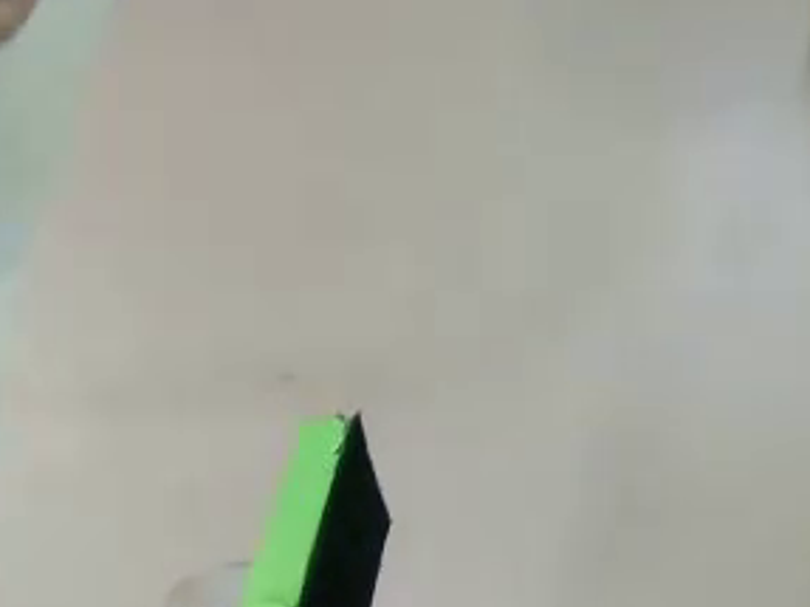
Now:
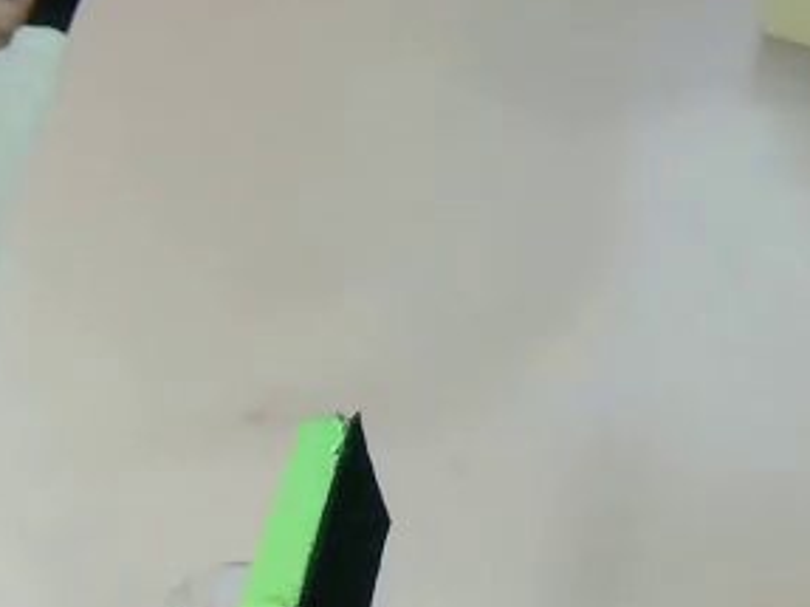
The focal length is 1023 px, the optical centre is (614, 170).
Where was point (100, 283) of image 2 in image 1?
[146, 237]
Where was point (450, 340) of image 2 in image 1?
[487, 320]
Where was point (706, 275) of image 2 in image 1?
[742, 277]
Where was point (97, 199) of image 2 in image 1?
[147, 153]
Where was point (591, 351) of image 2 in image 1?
[623, 342]
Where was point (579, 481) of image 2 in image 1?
[603, 466]
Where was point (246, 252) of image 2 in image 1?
[293, 218]
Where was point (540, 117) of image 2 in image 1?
[590, 107]
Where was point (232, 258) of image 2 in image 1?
[278, 222]
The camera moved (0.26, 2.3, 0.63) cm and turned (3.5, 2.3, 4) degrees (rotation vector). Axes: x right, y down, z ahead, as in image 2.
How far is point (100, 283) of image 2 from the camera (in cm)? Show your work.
Same point in image 1: (146, 237)
Lens distortion: too large to triangulate
Depth ≈ 43.6 cm
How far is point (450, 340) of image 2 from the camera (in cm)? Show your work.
Same point in image 1: (487, 320)
Lens distortion: small
Without the rotation = (487, 320) rotated by (-3.5, -2.3, -4) degrees = (457, 396)
Shift in y = 396 − 340 = 56 px
Pixels from centre = 396 − 170 = 226 px
Depth = (focal length × move down − pixels from centre × move ahead) ÷ shift = (1023 × 2.3 − 226 × 0.63) ÷ 56 = (2352.9 − 142.38) ÷ 56 = 2210.52 ÷ 56 = 39.5 cm
